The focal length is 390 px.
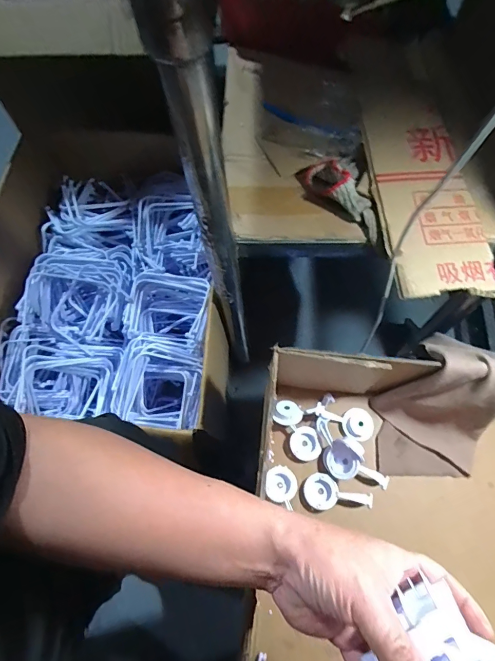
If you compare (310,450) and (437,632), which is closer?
(437,632)

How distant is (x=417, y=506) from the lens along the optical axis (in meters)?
0.487

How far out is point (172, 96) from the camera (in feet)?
0.900

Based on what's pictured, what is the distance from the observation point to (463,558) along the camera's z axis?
470mm

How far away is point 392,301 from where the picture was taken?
83.3 cm

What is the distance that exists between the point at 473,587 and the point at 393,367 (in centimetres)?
28.0

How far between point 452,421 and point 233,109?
0.495m

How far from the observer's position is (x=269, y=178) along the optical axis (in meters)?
0.500

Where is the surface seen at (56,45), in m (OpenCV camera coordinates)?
(-0.256, -0.381, 0.526)

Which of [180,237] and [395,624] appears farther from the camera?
[180,237]

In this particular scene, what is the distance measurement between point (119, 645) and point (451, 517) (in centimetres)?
60.8

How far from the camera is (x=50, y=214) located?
76.3 cm

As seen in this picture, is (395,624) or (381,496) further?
(381,496)

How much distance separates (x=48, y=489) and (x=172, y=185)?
0.613 metres

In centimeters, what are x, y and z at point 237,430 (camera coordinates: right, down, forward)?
(-2.1, 21.4, 83.7)

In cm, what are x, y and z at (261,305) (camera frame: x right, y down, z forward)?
(3.3, -6.0, 94.3)

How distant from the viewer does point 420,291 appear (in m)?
0.415

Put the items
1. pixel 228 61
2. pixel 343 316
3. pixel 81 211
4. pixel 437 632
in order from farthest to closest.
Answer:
pixel 343 316 > pixel 81 211 > pixel 228 61 > pixel 437 632

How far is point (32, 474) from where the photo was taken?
27.4 cm

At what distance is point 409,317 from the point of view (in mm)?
830

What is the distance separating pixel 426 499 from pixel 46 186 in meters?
0.863

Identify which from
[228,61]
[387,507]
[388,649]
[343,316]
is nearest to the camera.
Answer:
[388,649]

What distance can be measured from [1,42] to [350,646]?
0.780m
